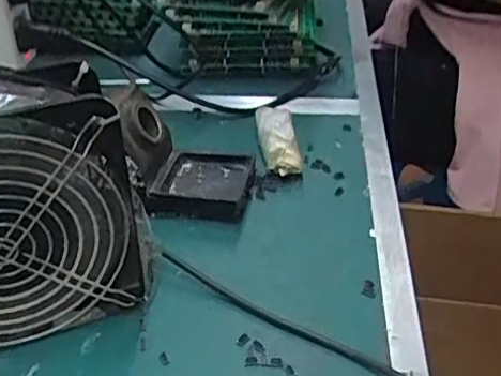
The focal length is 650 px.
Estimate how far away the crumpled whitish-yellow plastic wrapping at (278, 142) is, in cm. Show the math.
Edges: (269, 107), (287, 176)
Real size ≈ 5.9 cm
Size in pixels = √((287 - 269)² + (176 - 107)²) = 71 px
Distance = focal length · real size / size in pixels = 650 · 5.9 / 71 = 54.0 cm
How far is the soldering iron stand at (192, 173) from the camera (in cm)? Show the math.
Edges: (111, 95), (253, 183)
Real size ≈ 12.5 cm
Size in pixels = √((253 - 111)² + (183 - 95)²) = 167 px
Distance = focal length · real size / size in pixels = 650 · 12.5 / 167 = 48.7 cm
